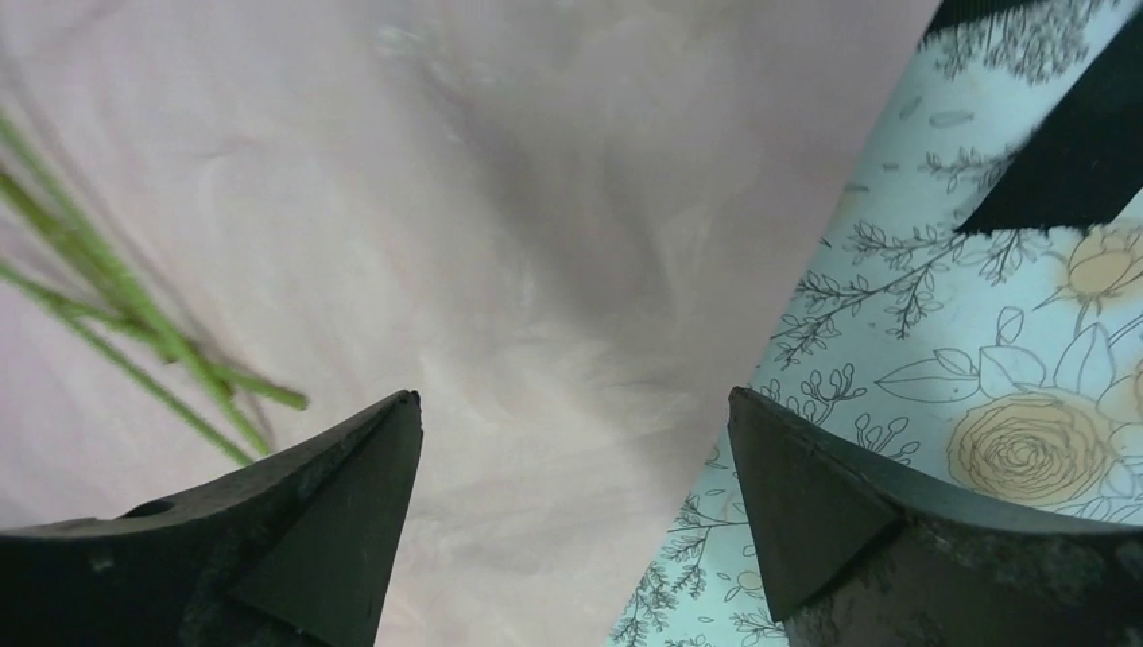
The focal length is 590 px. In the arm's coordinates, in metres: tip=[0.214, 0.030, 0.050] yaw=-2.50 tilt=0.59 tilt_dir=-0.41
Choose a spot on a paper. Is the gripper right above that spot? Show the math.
Paper: pixel (954, 353)
Where the gripper would land: (617, 340)
Gap right in the picture ≈ 0.095 m
Gap up in the picture ≈ 0.007 m (measured in the arm's xy plane; from this camera angle, the point appears below the landing spot)
Picture right, in the arm's axes = (cos(yaw), sin(yaw)) = (cos(-2.50), sin(-2.50)) = (-0.801, -0.598)
Picture up, in the arm's axes = (-sin(yaw), cos(yaw)) = (0.598, -0.801)
Move = gap right × picture right + gap up × picture up = 0.095 × (-0.801, -0.598) + 0.007 × (0.598, -0.801) = (-0.072, -0.062) m
Target = tip + move = (0.214, 0.030) + (-0.072, -0.062) = (0.142, -0.032) m
Distance to move = √((-0.072)² + (-0.062)²) = 0.095 m
Lined up (within 0.02 m)? 0.095 ≥ 0.02, so no
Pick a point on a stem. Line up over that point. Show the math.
Stem: pixel (10, 275)
Where the gripper would land: (617, 340)
Gap right in the picture ≈ -0.273 m
Gap up in the picture ≈ 0.003 m
Picture right, in the arm's axes = (cos(yaw), sin(yaw)) = (cos(-2.50), sin(-2.50)) = (-0.801, -0.598)
Picture up, in the arm's axes = (-sin(yaw), cos(yaw)) = (0.598, -0.801)
Move = gap right × picture right + gap up × picture up = -0.273 × (-0.801, -0.598) + 0.003 × (0.598, -0.801) = (0.220, 0.161) m
Target = tip + move = (0.214, 0.030) + (0.220, 0.161) = (0.434, 0.191) m
Distance to move = √(0.220² + 0.161²) = 0.273 m
Lined up already (within 0.02 m)? 0.273 ≥ 0.02, so no
